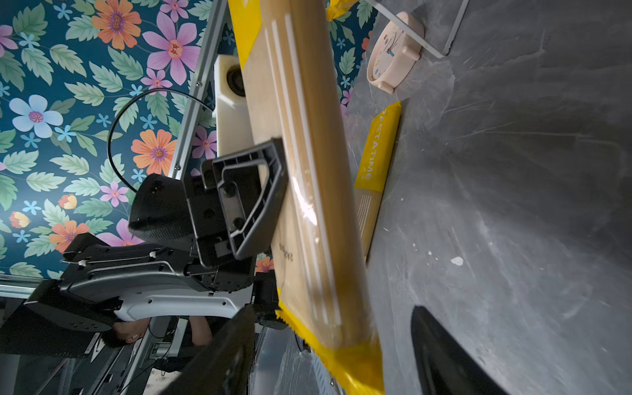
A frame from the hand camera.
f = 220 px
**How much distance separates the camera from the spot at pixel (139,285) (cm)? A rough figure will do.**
28 centimeters

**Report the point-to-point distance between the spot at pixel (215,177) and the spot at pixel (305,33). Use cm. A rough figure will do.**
11 centimeters

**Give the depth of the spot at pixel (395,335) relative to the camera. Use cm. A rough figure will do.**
28 centimeters

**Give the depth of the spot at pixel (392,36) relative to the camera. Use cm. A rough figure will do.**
44 centimeters

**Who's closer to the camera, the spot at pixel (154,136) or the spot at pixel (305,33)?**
the spot at pixel (305,33)

